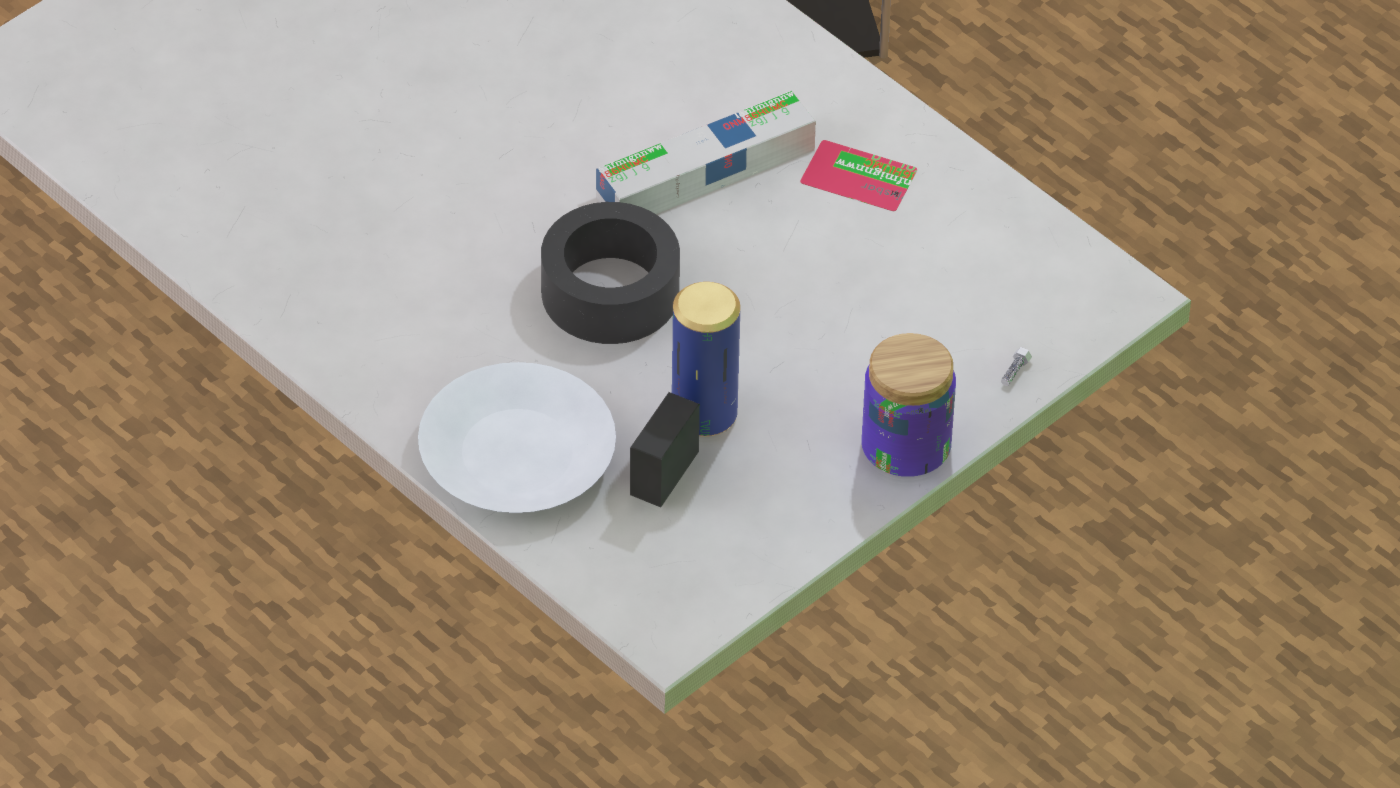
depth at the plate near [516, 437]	432 centimetres
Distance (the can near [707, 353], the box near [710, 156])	29 centimetres
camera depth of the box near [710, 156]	449 centimetres
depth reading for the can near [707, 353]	425 centimetres
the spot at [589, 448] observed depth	431 centimetres
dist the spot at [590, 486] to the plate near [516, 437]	9 centimetres
